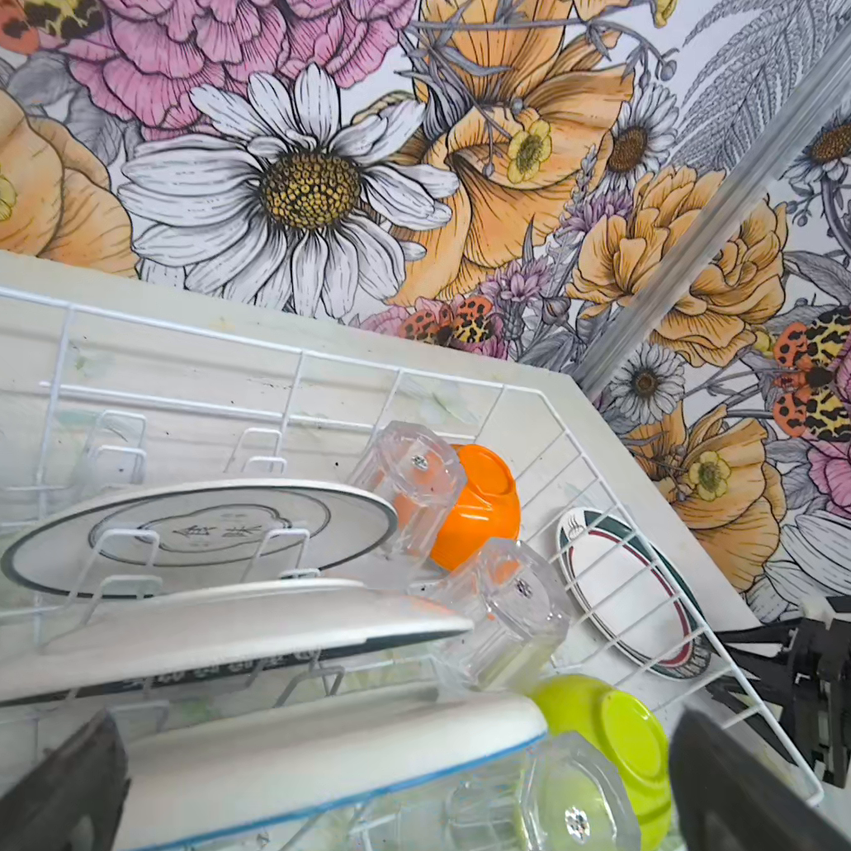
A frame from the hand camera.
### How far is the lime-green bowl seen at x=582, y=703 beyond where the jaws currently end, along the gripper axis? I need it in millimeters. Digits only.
169

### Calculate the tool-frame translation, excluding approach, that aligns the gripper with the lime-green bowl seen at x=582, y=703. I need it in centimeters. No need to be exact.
11 right and 20 down

